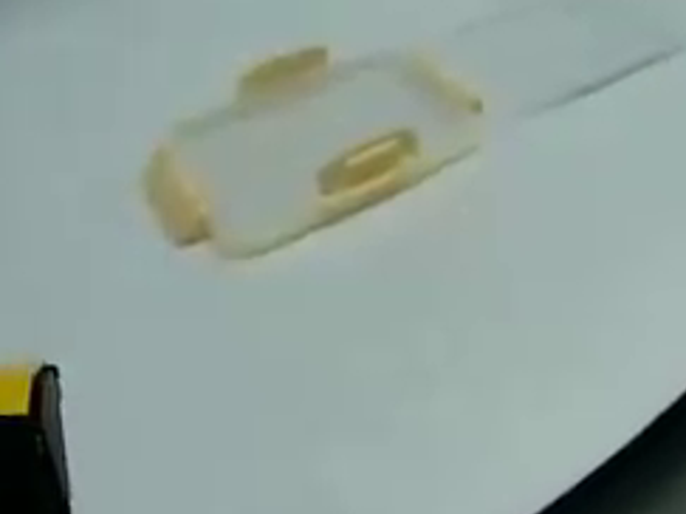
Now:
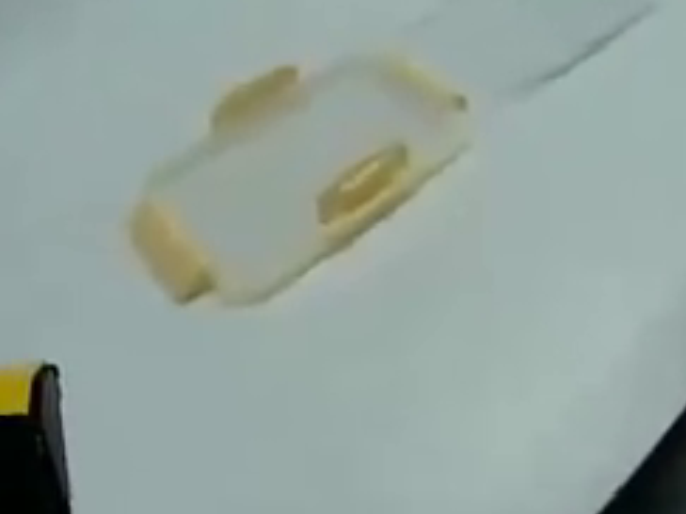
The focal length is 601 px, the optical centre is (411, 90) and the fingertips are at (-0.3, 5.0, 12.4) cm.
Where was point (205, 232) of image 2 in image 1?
[210, 186]
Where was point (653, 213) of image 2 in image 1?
[653, 235]
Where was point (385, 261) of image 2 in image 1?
[386, 239]
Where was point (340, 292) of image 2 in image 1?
[337, 260]
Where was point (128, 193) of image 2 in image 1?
[146, 142]
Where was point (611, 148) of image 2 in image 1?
[622, 169]
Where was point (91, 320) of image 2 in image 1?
[95, 259]
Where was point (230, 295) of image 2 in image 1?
[226, 246]
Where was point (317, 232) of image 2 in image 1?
[317, 202]
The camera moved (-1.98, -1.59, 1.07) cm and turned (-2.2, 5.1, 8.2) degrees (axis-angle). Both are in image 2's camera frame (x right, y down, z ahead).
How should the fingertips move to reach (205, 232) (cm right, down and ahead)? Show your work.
In image 1: (210, 186)
Lens distortion: too large to triangulate
Depth by eye ≈ 29.8 cm
Right of the camera ≈ -10.9 cm
Down from the camera ≈ 7.5 cm
Offset = (right, down, depth) - fingertips = (-10.9, 7.5, 29.8) - (-0.3, 5.0, 12.4) = (-10.6, 2.5, 17.4) cm
Between the fingers? no
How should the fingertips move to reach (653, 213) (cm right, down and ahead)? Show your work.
In image 1: (653, 235)
Lens distortion: large, but it has little effect on this depth
With the camera's turn undone = (653, 235) rotated by (2.2, -5.1, -8.2) degrees = (607, 176)
Parallax in x = 607 - 653 = -46 px
Pixels from centre = 607 - 411 = 196 px
Depth = (focal length * move right - pixels from centre * move ahead) / parallax = (601 * (-1.98) - 196 * 1.07) / (-46) = (-1189.98 - 209.72) / (-46) = -1399.7 / (-46) = 30.4 cm
Right of the camera ≈ 13.2 cm
Down from the camera ≈ 6.7 cm
Offset = (right, down, depth) - fingertips = (13.2, 6.7, 30.4) - (-0.3, 5.0, 12.4) = (13.5, 1.7, 18.0) cm
Between the fingers? no
